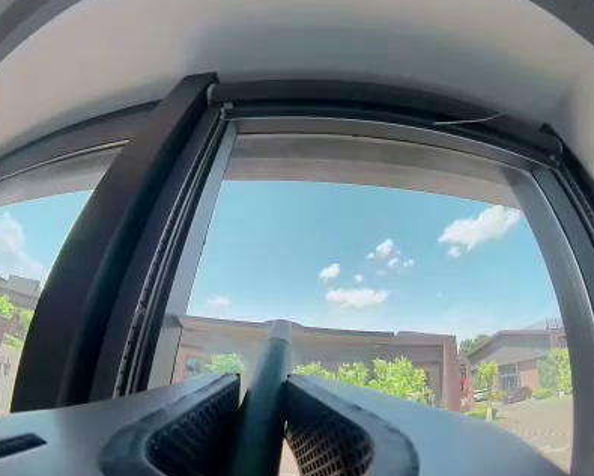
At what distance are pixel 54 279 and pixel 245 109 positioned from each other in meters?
0.404

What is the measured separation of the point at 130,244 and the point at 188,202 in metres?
0.099

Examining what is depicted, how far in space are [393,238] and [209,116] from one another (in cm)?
38.8

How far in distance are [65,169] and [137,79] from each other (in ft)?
1.194

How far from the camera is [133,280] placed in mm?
195

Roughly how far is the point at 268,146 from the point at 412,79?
1.195 feet

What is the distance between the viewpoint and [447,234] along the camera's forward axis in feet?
1.292

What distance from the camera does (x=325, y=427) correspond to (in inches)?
2.68

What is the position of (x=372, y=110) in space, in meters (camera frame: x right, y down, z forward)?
(0.141, -0.233, 0.394)

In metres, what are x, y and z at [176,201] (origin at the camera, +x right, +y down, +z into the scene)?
(-0.150, -0.049, 0.263)

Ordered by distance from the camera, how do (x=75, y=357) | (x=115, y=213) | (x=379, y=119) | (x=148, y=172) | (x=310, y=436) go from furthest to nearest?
(x=379, y=119) → (x=148, y=172) → (x=115, y=213) → (x=75, y=357) → (x=310, y=436)

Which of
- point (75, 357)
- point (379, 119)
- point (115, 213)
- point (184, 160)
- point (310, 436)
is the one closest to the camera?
point (310, 436)

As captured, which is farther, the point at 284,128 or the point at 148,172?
the point at 284,128

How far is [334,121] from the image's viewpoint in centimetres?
40.9

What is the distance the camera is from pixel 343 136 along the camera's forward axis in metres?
0.455

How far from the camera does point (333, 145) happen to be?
1.540ft

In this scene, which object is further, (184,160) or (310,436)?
(184,160)

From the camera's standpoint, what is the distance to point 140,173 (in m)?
0.247

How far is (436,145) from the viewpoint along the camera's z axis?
44.3 centimetres

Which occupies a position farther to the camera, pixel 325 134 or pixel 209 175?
pixel 325 134

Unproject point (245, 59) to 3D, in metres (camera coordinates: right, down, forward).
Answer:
(-0.098, -0.390, 0.427)

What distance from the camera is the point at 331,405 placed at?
0.069 m

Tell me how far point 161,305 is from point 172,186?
15.5 centimetres
